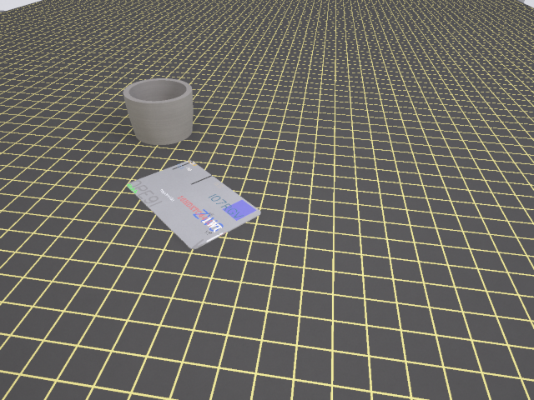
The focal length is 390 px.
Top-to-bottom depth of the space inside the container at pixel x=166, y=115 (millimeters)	35
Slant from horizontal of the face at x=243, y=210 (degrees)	0
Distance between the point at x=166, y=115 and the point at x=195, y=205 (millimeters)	91
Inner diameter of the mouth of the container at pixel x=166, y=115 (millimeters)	46
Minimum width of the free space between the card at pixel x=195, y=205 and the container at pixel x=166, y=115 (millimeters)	32
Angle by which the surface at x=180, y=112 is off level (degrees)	87
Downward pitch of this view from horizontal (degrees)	37
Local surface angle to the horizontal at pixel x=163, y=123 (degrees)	85
